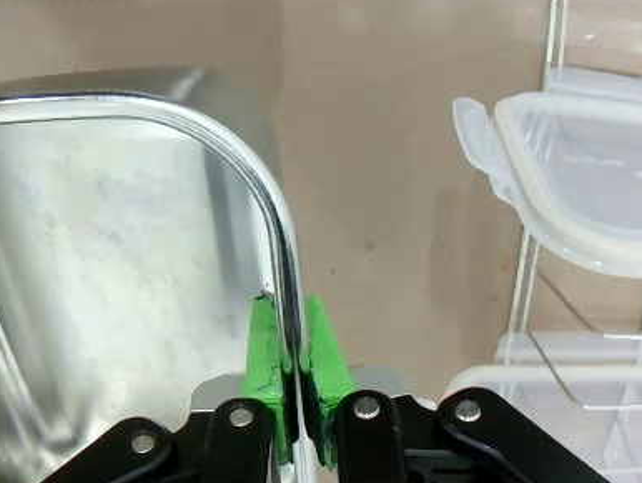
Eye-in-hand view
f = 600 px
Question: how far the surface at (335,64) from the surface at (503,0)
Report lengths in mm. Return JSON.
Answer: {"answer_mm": 96}

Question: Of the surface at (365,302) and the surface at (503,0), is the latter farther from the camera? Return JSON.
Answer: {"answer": false}

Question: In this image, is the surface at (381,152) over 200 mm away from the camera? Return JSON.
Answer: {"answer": true}

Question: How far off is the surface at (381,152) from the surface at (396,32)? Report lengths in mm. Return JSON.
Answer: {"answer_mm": 65}

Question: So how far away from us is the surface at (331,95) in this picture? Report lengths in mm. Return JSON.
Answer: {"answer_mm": 314}

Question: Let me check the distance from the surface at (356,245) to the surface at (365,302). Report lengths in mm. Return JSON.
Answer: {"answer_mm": 36}

